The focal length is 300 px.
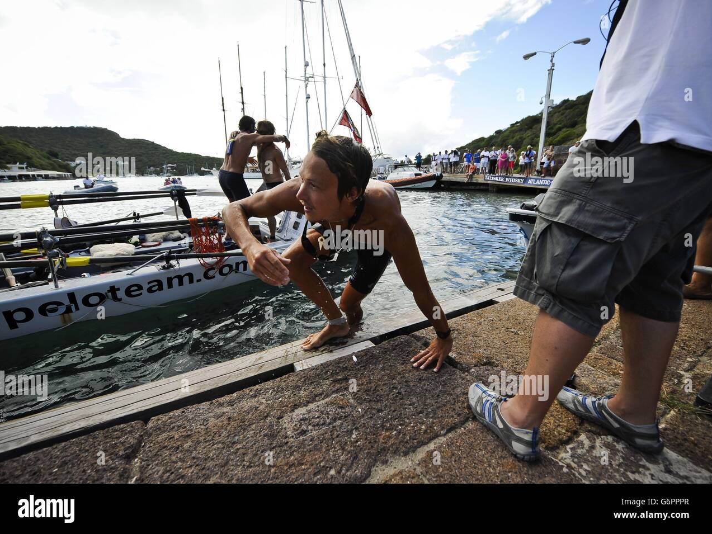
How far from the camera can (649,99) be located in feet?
3.65

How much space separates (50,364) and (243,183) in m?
4.32

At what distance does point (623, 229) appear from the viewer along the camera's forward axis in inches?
45.1

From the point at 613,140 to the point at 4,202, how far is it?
7.93 m

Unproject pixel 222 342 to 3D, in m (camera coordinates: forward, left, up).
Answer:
(3.77, 1.66, -0.94)

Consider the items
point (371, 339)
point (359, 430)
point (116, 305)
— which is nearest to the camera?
point (359, 430)

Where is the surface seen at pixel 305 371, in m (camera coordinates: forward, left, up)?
(2.20, 0.37, -0.76)

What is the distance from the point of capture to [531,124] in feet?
181

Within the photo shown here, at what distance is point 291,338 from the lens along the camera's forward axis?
3823mm

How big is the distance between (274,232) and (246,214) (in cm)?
431

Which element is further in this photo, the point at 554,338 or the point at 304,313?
the point at 304,313

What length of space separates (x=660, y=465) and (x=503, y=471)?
75cm

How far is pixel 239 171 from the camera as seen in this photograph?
20.7 feet

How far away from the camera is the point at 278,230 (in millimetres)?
6637

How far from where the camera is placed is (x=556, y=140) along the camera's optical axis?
3883cm

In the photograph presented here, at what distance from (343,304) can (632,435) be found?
219 centimetres

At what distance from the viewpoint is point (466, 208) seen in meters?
16.0

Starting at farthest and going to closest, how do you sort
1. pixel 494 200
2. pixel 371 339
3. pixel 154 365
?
pixel 494 200, pixel 154 365, pixel 371 339

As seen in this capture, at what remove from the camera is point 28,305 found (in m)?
3.43

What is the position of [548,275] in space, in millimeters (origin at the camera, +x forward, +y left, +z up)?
(1295, -817, -38)

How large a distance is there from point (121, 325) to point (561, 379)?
488 centimetres
